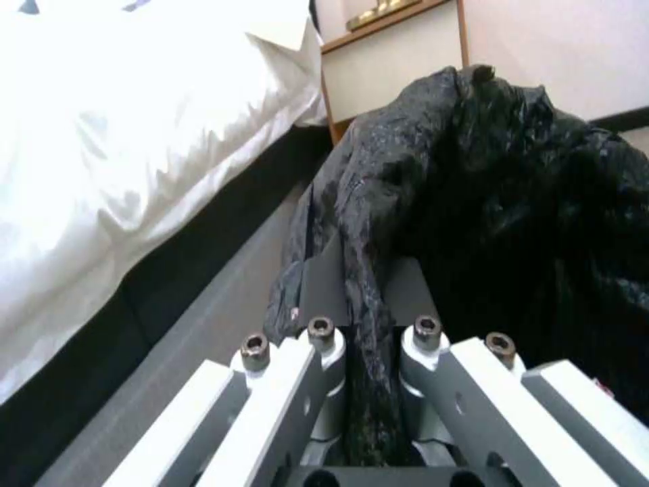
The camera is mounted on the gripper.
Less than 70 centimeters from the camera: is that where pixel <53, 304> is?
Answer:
yes
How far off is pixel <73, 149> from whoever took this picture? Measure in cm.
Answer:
It's 37 centimeters away.
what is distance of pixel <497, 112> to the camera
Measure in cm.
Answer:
I'd estimate 17 centimeters.
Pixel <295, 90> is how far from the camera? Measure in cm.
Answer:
About 81 centimeters from the camera.
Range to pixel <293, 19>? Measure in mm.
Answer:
Maybe 689 millimeters.
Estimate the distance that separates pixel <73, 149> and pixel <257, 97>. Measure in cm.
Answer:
Around 38 centimeters, point to point.
